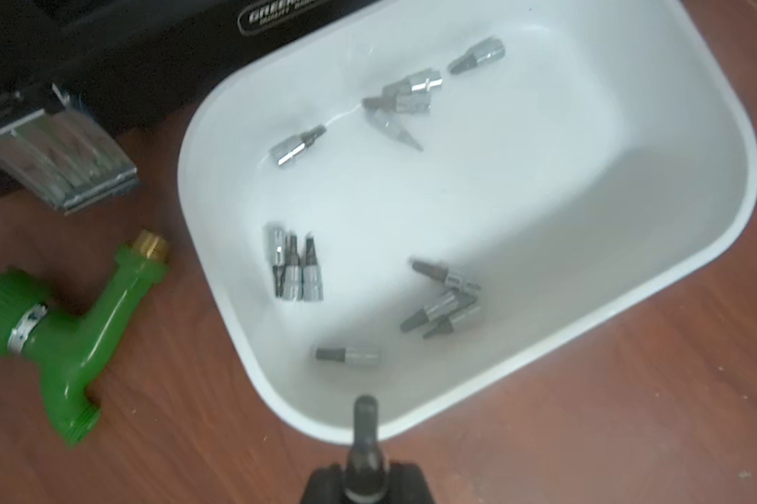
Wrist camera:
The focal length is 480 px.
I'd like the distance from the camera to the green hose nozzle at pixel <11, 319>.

240 millimetres

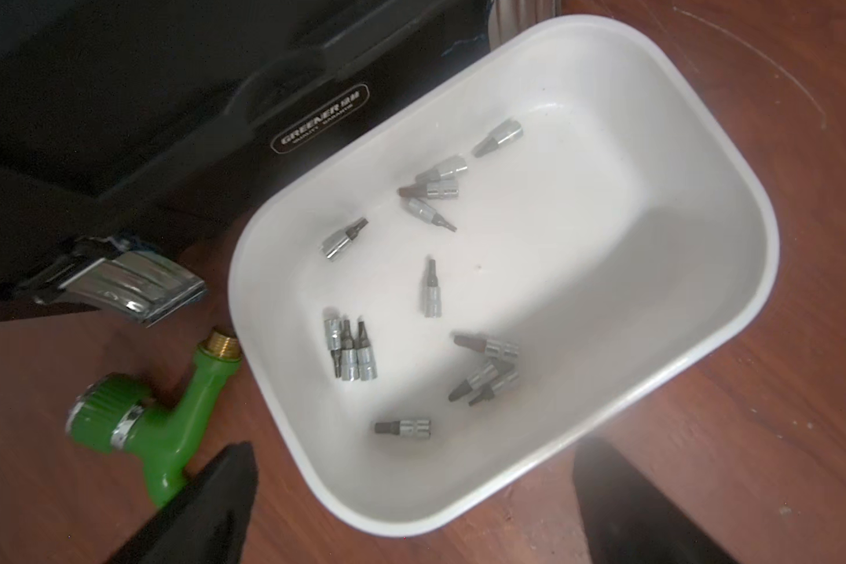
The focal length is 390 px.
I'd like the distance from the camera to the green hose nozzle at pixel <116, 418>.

232 millimetres

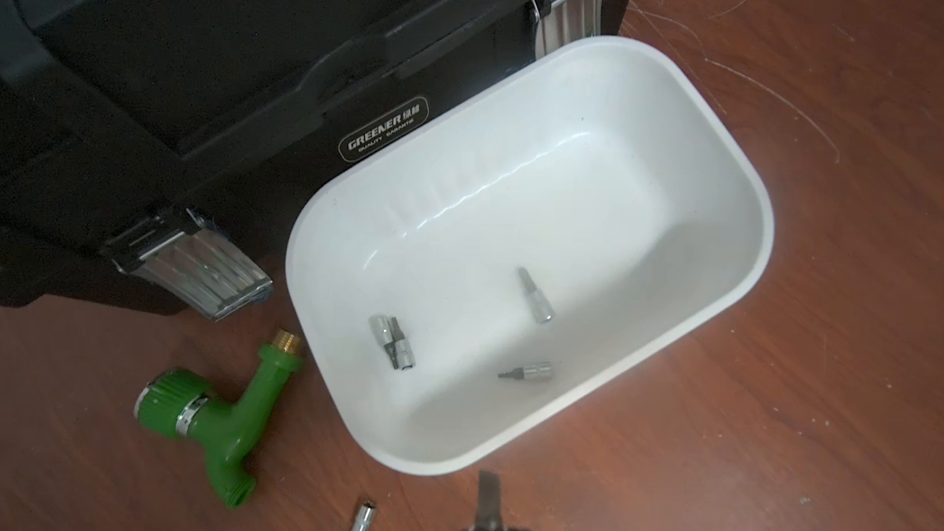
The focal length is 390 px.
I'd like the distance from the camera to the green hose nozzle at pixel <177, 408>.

243 millimetres

